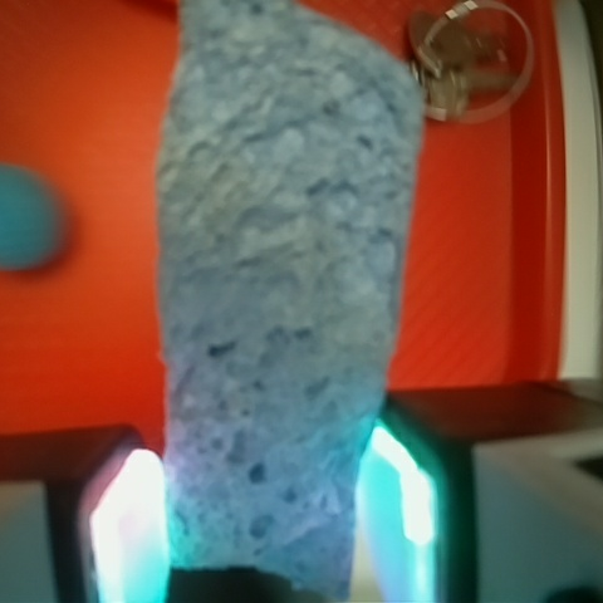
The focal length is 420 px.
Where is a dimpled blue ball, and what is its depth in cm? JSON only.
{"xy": [5, 219], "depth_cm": 16.3}
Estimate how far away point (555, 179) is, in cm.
18.2
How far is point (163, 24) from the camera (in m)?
0.161
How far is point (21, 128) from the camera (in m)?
0.159
